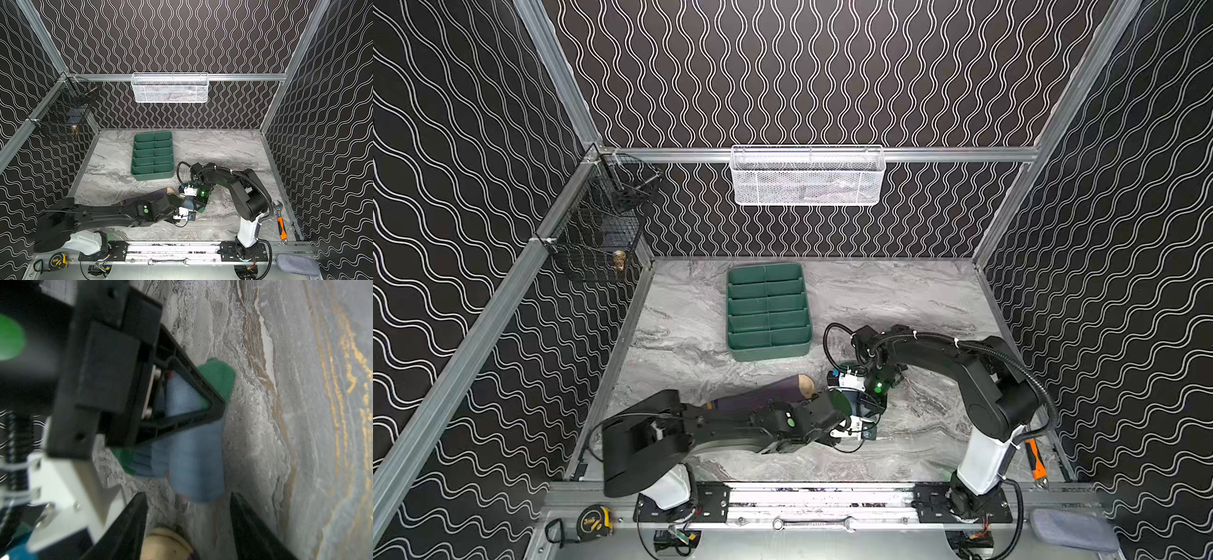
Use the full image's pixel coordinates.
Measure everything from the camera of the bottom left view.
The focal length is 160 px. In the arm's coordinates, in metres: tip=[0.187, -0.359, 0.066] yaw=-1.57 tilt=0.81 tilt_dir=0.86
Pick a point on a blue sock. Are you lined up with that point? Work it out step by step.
Blue sock: at (197, 456)
Where the gripper would land if it went straight down: (217, 483)
Offset right in the picture ~ -0.011 m
Offset up in the picture ~ 0.021 m
Picture right, in the arm's axes = (cos(yaw), sin(yaw)) = (cos(-1.57), sin(-1.57)) = (0.001, -1.000)
Picture up, in the arm's axes = (-sin(yaw), cos(yaw)) = (1.000, 0.001)
Move = offset right * picture right + offset up * picture up = -0.011 * (0.001, -1.000) + 0.021 * (1.000, 0.001) = (0.021, 0.011) m
Goal = tip + move = (0.187, -0.359) + (0.021, 0.011) = (0.208, -0.348) m
Length of the move = sqrt(0.021**2 + 0.011**2) = 0.024 m
Lined up (within 0.02 m)? 0.024 >= 0.02, so no
